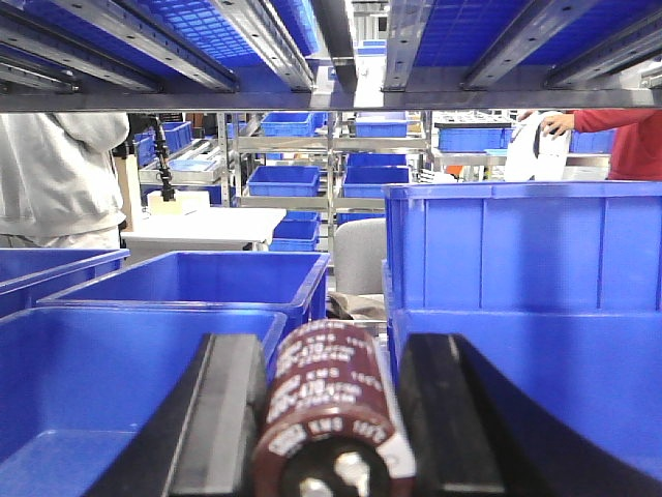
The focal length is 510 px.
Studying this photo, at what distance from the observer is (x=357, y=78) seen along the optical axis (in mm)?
880

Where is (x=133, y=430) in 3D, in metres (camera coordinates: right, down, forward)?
(-0.234, 0.237, 0.615)

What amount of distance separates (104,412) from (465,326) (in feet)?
1.438

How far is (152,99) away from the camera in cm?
97.2

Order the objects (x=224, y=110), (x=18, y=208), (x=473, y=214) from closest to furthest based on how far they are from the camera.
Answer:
(x=473, y=214), (x=224, y=110), (x=18, y=208)

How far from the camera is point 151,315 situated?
60.2cm

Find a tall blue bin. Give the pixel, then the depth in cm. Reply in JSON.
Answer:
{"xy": [517, 250], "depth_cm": 57.9}

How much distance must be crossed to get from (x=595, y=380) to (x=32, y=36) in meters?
0.758

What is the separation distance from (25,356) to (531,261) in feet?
1.916

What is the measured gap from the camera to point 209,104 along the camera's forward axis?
3.157 feet

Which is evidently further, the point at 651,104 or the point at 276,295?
the point at 276,295

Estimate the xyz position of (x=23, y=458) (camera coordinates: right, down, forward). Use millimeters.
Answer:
(-335, 247, 562)

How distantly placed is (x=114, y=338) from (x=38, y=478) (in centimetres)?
15.8

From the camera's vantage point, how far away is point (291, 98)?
3.074 feet

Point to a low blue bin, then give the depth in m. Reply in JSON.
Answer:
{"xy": [94, 415], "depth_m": 0.619}

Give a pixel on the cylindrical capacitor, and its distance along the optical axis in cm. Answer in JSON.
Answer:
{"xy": [329, 388], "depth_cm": 9.6}

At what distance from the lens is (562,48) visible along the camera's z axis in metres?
0.771

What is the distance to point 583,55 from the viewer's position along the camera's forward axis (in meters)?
0.767

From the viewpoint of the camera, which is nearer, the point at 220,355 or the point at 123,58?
the point at 220,355

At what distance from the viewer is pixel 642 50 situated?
0.631 m
